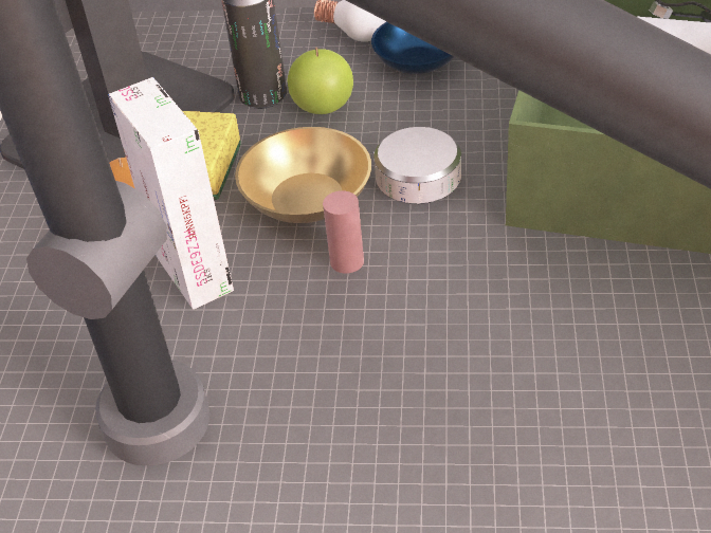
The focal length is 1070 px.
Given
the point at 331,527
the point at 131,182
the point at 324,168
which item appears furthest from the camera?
the point at 324,168

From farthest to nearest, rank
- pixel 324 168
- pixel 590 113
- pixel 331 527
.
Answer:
pixel 324 168 → pixel 331 527 → pixel 590 113

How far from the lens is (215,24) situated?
4.260 ft

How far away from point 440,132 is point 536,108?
0.103 meters

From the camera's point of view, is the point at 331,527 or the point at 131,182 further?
the point at 131,182

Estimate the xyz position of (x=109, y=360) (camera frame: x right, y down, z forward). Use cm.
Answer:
(-17.9, 6.8, 78.3)

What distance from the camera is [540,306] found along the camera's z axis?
3.067ft

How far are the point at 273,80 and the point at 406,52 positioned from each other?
0.555 feet

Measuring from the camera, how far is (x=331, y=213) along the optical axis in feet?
3.058

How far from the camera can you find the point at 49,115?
630 mm

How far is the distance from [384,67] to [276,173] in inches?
8.65

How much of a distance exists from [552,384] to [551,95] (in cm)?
44.9

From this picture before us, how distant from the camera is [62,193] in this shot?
668mm

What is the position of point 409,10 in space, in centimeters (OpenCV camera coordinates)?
(2.3, -11.1, 46.3)

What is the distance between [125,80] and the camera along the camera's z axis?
110.7cm

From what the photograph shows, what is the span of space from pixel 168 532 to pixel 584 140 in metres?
0.468

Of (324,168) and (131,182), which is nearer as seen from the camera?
(131,182)

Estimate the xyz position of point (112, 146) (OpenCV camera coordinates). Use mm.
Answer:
(-254, -126, 1126)

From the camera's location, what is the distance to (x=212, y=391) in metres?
0.894

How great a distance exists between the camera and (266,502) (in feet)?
2.669

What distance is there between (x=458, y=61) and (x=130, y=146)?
451 millimetres

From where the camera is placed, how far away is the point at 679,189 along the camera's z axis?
92.4 centimetres
